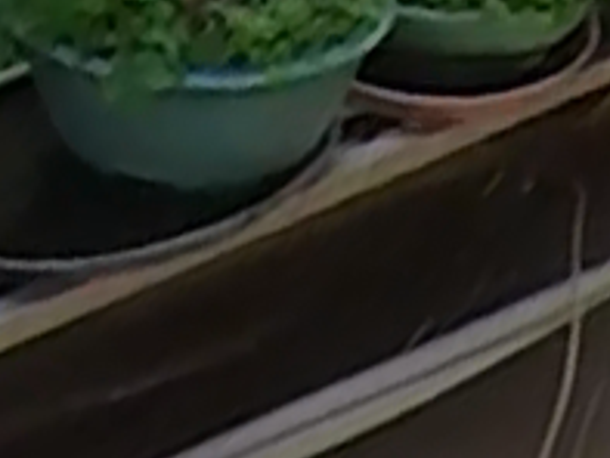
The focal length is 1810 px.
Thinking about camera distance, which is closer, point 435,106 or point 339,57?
point 339,57

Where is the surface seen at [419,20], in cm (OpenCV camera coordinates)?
(8.9, -16.3, 142.6)

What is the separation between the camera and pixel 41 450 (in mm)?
1537

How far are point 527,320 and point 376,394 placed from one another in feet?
0.569

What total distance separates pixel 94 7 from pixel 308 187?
27.0 centimetres

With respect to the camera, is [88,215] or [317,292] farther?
[317,292]

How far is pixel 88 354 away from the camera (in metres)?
1.579

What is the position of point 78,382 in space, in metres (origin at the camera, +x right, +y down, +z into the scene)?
(-0.197, 0.134, 1.577)

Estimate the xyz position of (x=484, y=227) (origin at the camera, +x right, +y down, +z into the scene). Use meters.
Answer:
(0.169, -0.002, 1.732)

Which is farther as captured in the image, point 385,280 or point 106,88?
point 385,280

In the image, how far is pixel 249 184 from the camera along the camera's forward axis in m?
1.413

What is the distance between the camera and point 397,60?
1.440 m

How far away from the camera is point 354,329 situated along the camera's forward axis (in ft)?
5.648

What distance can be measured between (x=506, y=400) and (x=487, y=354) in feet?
0.156

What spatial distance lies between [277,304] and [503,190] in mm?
244

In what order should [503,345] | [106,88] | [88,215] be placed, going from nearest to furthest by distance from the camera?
1. [106,88]
2. [88,215]
3. [503,345]

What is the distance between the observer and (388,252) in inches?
66.90

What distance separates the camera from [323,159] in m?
1.433

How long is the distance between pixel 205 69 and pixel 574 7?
0.414m

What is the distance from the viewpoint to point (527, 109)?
1.585 meters

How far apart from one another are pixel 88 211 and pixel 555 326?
47.6 centimetres

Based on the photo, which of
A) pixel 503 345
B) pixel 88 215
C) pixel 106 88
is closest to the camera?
pixel 106 88

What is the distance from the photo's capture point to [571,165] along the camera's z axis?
5.660 feet
